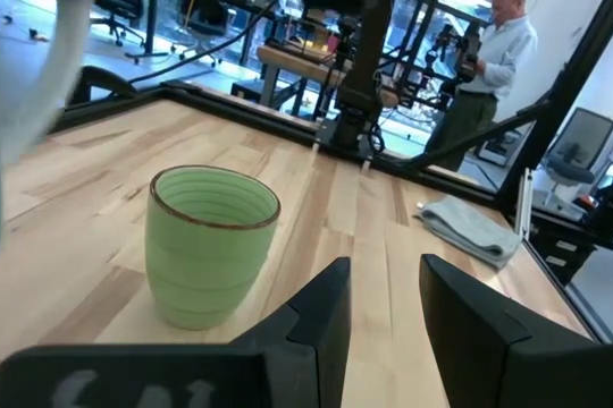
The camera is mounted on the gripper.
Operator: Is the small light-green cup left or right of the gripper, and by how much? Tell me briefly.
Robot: Around 9.8 centimeters left.
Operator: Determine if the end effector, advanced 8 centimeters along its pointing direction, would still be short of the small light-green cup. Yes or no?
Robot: yes
